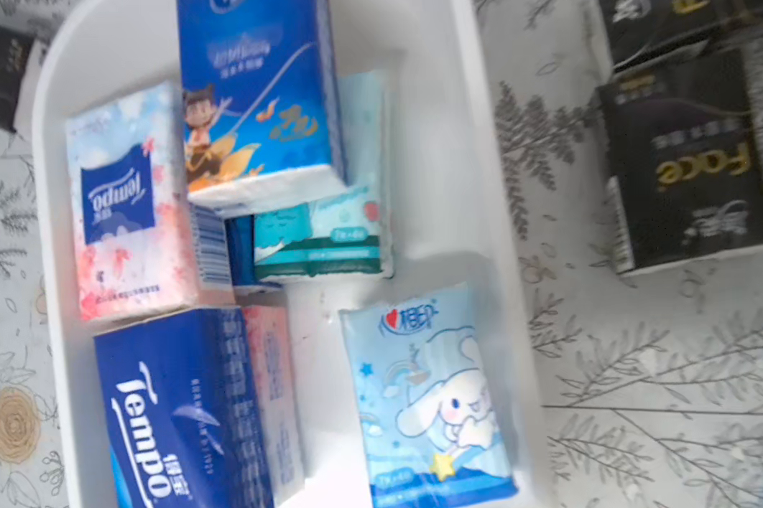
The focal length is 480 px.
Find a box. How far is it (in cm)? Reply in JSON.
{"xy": [687, 186], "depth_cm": 16.0}
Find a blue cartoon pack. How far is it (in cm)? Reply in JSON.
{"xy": [428, 422], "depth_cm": 17.2}
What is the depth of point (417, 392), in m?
0.173
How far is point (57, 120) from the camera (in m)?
0.181
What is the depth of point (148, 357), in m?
0.165
